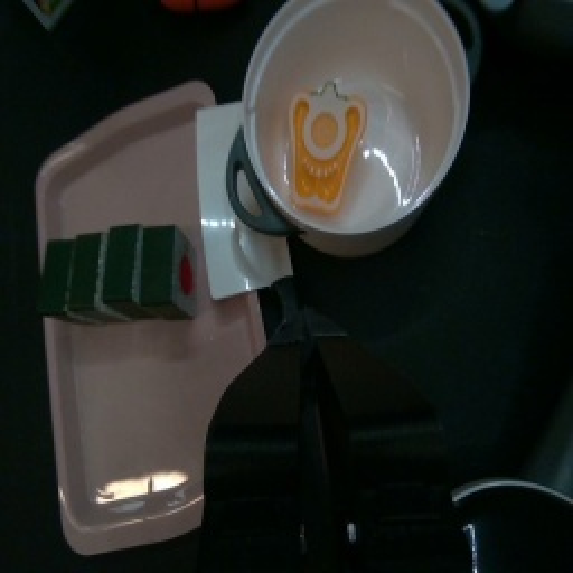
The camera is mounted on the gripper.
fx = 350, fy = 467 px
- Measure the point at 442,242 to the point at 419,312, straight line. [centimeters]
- 3.7cm
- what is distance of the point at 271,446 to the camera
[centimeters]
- 7.2cm
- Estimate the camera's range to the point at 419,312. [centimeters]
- 21.1cm
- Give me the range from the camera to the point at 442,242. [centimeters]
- 21.8cm
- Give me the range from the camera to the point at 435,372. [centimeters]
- 20.2cm
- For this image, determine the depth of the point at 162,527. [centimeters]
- 21.2cm
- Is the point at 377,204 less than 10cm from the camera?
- no
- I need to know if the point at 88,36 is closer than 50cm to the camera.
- yes
